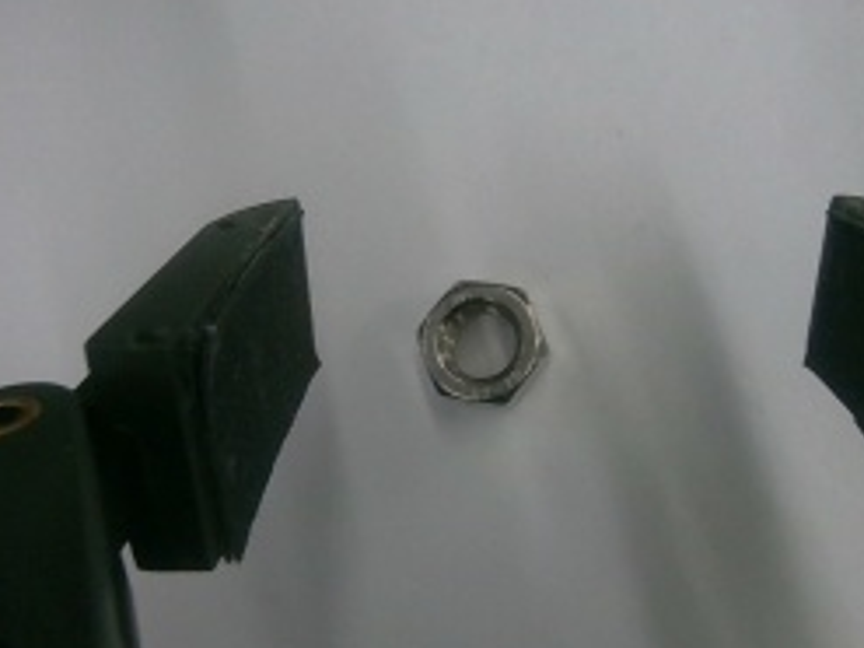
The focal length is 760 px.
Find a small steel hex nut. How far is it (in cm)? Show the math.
Pixel: (477, 295)
Edges: (421, 341), (543, 341)
Span in the image = 543 - 421 = 122 px
Actual span ~ 2.1 cm
Distance = focal length * actual span / span in the image = 760 * 2.1 / 122 = 13.1 cm
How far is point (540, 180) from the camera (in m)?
0.149
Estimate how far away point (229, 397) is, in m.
0.075
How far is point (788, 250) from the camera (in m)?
0.142
